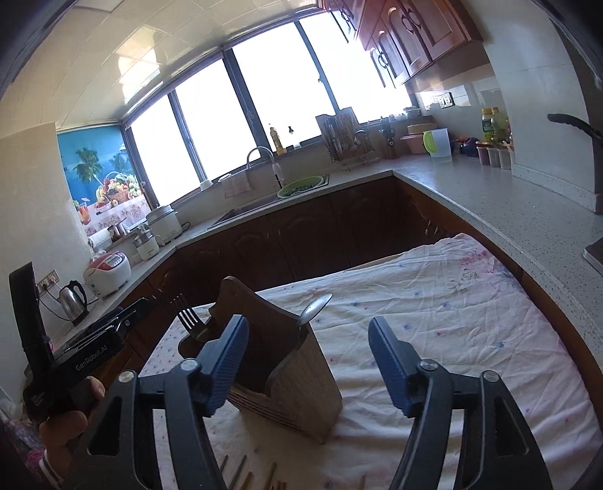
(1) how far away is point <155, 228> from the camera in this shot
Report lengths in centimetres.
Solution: 157.1 cm
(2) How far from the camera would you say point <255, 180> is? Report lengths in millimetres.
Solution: 1687 mm
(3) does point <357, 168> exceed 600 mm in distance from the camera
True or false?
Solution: True
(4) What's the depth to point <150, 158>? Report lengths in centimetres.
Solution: 183.5 cm
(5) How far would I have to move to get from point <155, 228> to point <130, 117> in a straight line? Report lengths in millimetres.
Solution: 1411 mm
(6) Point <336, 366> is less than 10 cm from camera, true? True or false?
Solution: False
